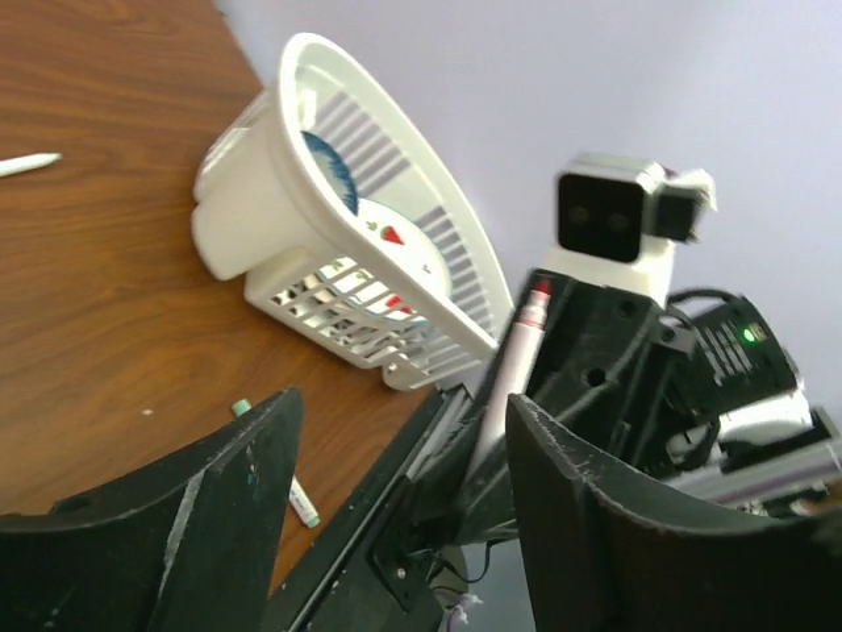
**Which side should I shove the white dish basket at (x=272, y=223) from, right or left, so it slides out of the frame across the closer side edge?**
right

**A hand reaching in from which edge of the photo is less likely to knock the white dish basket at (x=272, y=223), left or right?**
right

